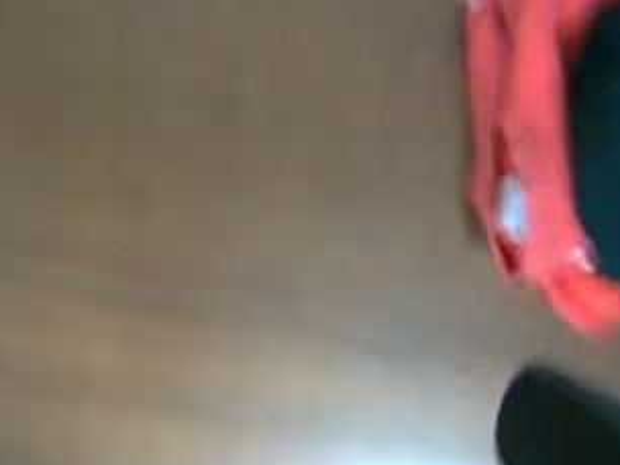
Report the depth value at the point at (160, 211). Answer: 444 millimeters
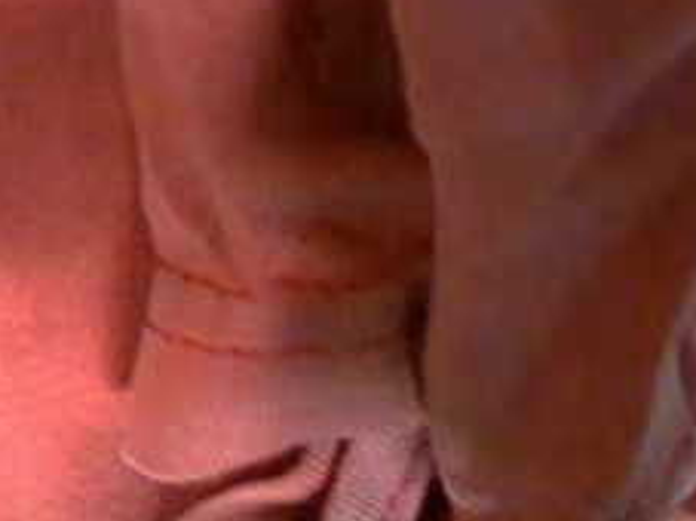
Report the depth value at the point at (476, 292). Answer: 81 millimeters
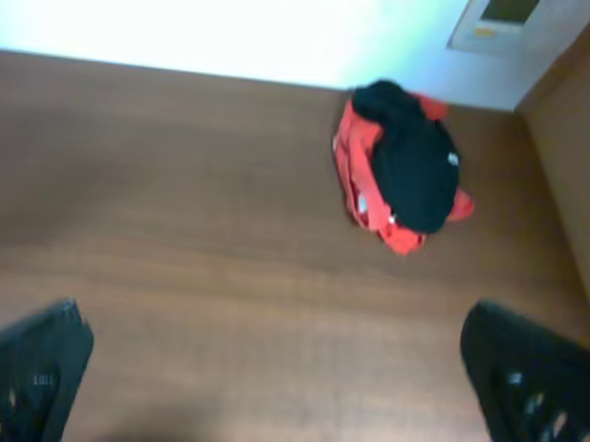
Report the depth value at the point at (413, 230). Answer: 662 millimeters
